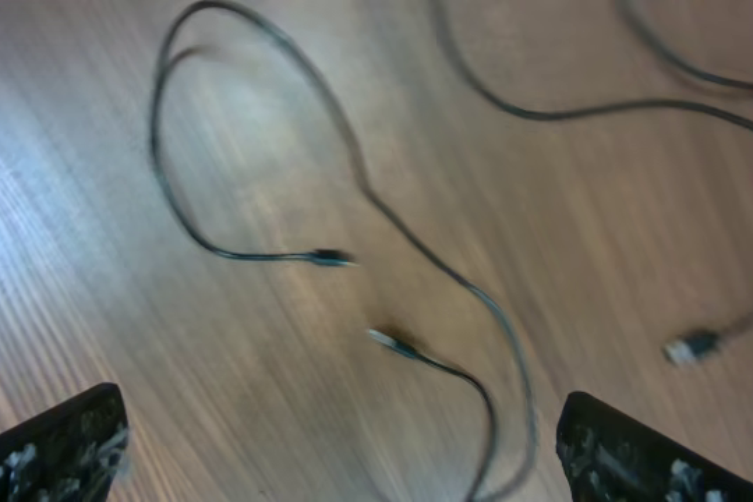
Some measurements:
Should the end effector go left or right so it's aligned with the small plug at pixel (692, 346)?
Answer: right
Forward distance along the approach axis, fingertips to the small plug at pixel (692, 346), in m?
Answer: 0.167 m
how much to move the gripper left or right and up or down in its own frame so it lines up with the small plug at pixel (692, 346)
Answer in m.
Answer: 0.226 m right, then 0.113 m down
